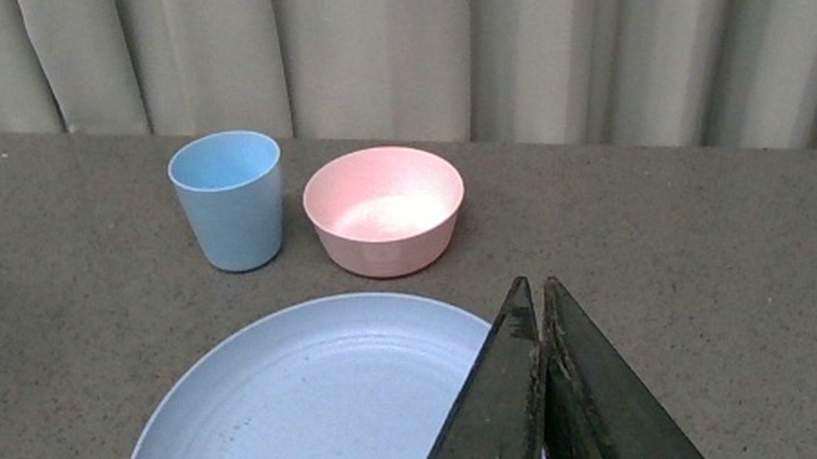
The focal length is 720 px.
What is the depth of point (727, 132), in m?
0.70
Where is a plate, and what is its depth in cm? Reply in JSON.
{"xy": [290, 440], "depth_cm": 39.7}
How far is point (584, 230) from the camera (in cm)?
56.4
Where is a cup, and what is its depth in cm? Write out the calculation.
Pixel: (223, 223)
Opposite edges: (225, 132), (225, 270)
Size in pixels = 270 - 132 = 138 px
True size ≈ 10.1 cm
Distance = focal length · true size / size in pixels = 720 · 10.1 / 138 = 52.7 cm
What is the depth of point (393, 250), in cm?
49.4
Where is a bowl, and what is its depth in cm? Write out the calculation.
Pixel: (382, 205)
Opposite edges: (306, 212), (456, 212)
Size in pixels = 456 - 306 = 150 px
True size ≈ 11.2 cm
Distance = focal length · true size / size in pixels = 720 · 11.2 / 150 = 53.8 cm
